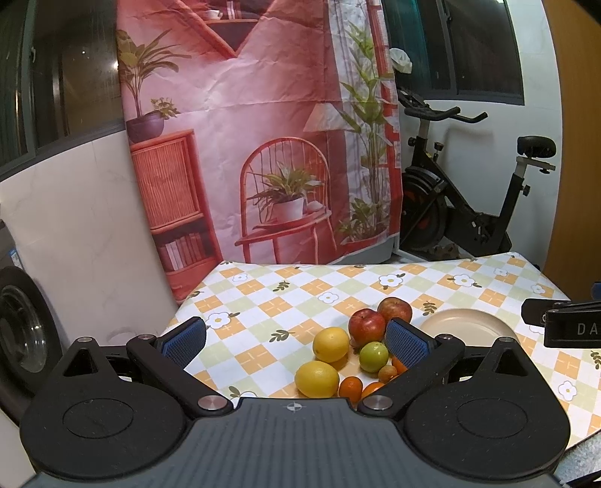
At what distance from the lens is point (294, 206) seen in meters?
1.13

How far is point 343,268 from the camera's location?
2.325 feet

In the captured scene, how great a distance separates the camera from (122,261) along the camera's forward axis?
106.4 cm

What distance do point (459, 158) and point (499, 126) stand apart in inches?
13.81

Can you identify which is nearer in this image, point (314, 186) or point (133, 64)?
point (133, 64)

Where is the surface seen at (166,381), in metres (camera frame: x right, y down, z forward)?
(-0.036, 0.036, 0.067)

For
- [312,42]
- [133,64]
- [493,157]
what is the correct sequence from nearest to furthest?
[133,64] < [312,42] < [493,157]

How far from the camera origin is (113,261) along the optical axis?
104.1 centimetres

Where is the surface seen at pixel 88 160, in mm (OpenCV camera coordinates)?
(-839, -377, 868)

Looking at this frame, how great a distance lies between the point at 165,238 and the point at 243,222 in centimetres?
29.6

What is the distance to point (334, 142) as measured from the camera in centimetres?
113.9

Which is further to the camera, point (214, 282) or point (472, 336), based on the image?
point (214, 282)

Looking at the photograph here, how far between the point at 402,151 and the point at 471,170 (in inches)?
17.41

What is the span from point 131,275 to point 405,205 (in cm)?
150.1

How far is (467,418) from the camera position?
4.7 centimetres

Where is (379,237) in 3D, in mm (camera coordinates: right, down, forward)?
(456, -86, 1476)

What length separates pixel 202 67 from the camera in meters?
0.75

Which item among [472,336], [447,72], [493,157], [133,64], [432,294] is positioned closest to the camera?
[472,336]

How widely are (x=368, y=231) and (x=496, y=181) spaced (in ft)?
2.71

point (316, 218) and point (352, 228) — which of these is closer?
point (316, 218)

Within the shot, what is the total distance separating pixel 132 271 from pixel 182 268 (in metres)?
0.36

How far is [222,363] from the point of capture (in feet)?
1.48

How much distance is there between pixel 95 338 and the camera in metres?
1.07
